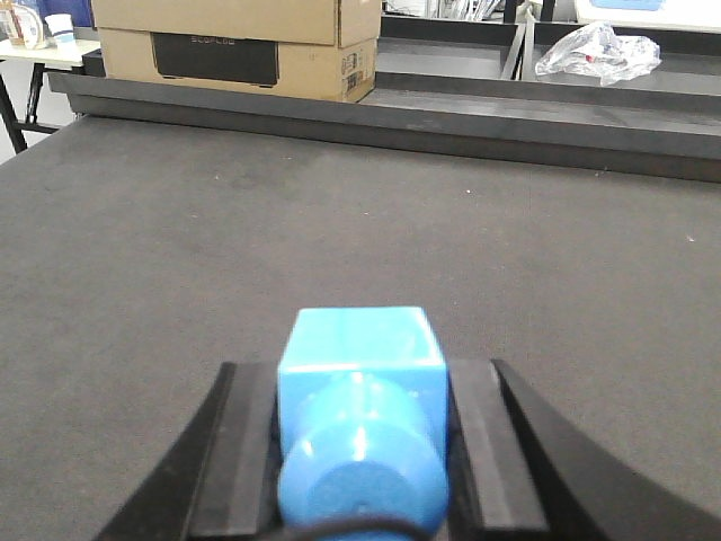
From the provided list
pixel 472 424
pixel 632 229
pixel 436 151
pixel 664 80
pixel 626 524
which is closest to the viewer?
pixel 626 524

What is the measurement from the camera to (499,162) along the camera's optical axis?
3.113 ft

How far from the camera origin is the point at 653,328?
0.62 meters

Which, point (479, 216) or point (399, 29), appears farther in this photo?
point (399, 29)

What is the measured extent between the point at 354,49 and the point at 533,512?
3.337ft

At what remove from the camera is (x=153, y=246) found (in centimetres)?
75.3

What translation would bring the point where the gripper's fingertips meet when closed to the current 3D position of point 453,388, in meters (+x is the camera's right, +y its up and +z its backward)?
(0.017, 0.006, 0.021)

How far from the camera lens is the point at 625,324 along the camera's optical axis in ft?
2.06

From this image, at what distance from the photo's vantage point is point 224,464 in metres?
0.08

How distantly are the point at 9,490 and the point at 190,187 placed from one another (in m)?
0.52

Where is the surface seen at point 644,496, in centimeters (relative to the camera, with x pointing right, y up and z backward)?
(3.7, -3.1, -7.2)

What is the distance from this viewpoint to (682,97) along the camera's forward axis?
3.470 feet

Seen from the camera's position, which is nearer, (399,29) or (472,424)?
(472,424)

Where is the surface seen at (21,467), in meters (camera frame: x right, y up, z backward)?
(-0.291, -0.185, -0.482)

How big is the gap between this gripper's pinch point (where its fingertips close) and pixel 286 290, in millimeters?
566

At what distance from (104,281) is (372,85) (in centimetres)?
69.4

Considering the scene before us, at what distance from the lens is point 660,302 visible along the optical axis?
65.7cm

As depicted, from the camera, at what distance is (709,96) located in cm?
104.4

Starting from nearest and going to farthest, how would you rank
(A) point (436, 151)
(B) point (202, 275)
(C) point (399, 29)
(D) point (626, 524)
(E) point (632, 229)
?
(D) point (626, 524)
(B) point (202, 275)
(E) point (632, 229)
(A) point (436, 151)
(C) point (399, 29)

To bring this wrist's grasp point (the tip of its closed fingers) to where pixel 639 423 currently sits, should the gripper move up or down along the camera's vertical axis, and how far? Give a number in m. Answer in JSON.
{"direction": "down", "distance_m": 0.128}

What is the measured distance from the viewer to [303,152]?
0.98 m

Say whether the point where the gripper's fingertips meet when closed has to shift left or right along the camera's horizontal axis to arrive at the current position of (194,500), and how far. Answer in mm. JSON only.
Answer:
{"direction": "left", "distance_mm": 22}

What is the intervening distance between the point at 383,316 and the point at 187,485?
0.174 ft

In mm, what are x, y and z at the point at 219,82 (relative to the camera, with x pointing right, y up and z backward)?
(-260, 312, -1029)

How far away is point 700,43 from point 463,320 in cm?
162.1

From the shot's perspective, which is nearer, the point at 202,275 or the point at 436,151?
the point at 202,275

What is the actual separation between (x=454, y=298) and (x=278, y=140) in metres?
0.52
